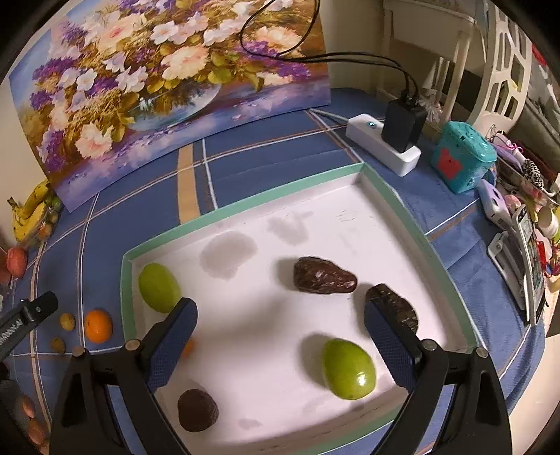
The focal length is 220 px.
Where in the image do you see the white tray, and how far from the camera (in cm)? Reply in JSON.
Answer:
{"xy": [245, 207], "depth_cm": 21.2}

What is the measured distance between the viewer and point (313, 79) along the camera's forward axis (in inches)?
11.96

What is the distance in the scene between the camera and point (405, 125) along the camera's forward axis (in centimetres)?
19.9

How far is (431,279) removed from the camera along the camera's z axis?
0.555 feet

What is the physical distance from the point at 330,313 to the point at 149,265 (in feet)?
0.565

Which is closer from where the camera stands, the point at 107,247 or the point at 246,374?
the point at 246,374

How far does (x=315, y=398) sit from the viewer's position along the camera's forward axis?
139 mm

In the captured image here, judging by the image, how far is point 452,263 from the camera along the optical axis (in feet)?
0.602

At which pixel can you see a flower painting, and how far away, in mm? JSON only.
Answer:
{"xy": [168, 81], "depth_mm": 232}

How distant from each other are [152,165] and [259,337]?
0.324m

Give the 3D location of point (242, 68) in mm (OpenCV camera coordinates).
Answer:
(-58, -274, 259)

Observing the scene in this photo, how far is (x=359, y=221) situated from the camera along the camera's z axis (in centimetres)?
21.5

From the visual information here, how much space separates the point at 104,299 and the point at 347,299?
0.280 metres

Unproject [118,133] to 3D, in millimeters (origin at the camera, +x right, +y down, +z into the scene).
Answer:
(-270, -180, 253)

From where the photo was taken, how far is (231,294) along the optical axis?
7.51 inches

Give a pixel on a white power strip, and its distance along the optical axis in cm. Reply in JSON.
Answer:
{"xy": [383, 147], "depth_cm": 24.8}

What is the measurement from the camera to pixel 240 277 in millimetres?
198

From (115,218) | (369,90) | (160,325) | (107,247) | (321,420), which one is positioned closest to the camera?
(160,325)

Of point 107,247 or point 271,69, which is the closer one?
point 107,247

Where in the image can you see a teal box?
[462, 158]

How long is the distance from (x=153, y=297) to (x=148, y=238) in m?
0.098
